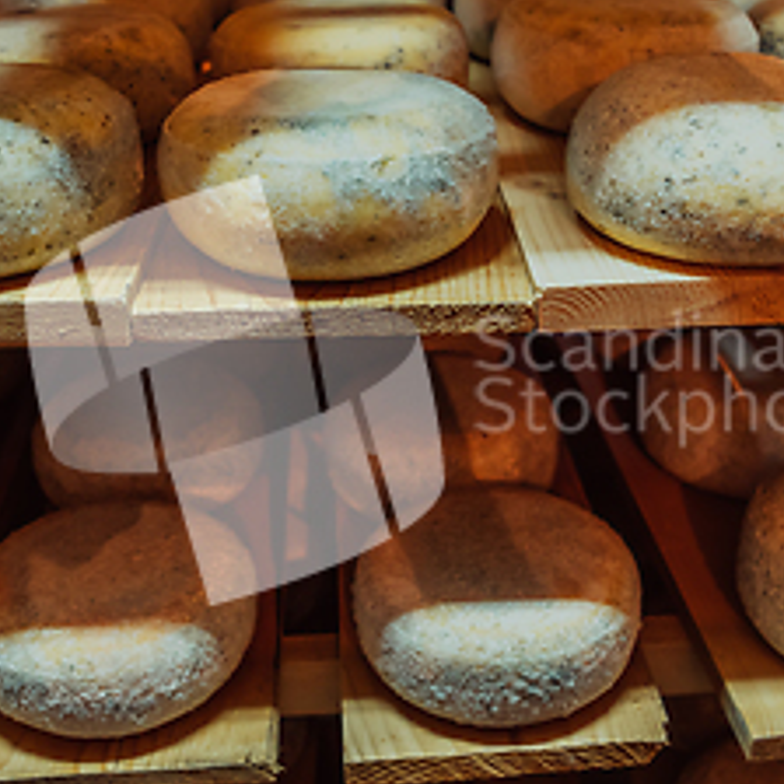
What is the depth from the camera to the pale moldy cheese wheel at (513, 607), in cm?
137.5
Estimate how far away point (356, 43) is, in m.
1.53
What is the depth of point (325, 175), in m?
1.17
